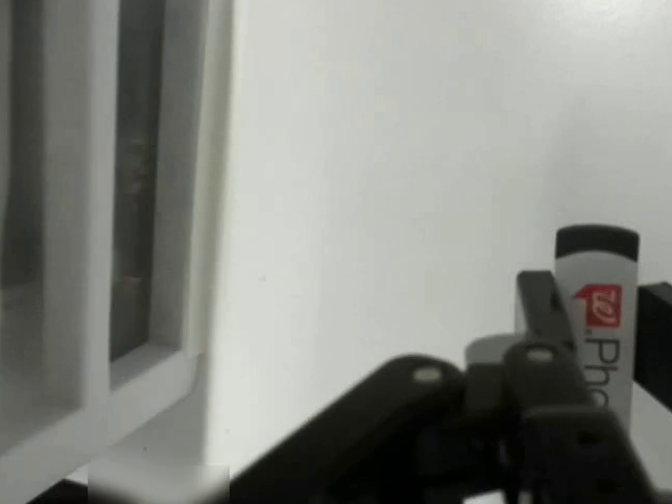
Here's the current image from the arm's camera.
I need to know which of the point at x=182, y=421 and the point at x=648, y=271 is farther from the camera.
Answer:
The point at x=182, y=421.
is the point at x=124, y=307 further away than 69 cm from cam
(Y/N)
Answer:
N
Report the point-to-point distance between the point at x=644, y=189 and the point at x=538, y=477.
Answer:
I'd say 18.1 cm.
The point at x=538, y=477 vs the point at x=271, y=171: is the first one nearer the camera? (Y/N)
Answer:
Y
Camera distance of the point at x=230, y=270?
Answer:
Around 31.8 cm.
